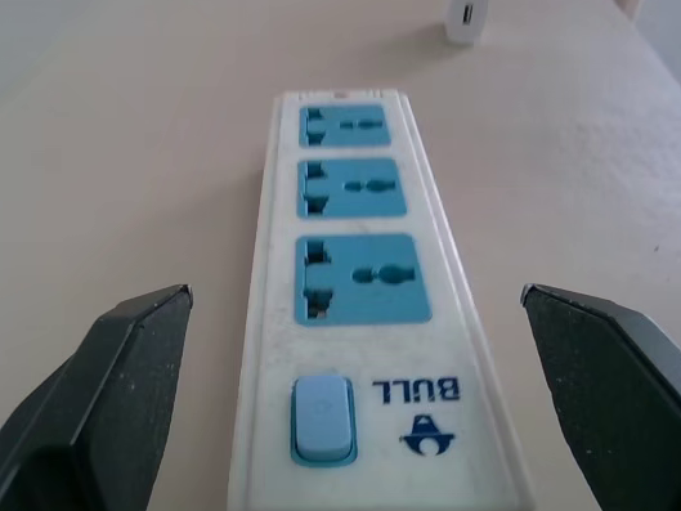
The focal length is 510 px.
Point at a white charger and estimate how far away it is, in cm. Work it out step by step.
Position in the image: (467, 4)
Endpoints: (447, 1), (487, 5)
Span in pixels = √((487 - 447)² + (5 - 1)²) = 40 px
Real span ≈ 2.3 cm
Distance = focal length × real span / span in pixels = 510 × 2.3 / 40 = 29.3 cm
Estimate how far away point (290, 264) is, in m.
0.129
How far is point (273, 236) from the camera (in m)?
0.138
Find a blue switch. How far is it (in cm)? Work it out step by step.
Position in the image: (322, 398)
Endpoints: (292, 420), (353, 420)
Span in pixels = 353 - 292 = 61 px
Real span ≈ 1.2 cm
Distance = focal length × real span / span in pixels = 510 × 1.2 / 61 = 10.0 cm
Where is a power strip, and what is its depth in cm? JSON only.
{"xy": [376, 443], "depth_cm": 9.8}
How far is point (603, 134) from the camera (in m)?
0.231
